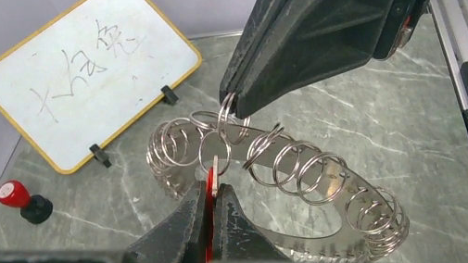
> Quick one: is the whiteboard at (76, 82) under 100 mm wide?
No.
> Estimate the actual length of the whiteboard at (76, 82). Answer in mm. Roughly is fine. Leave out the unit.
297
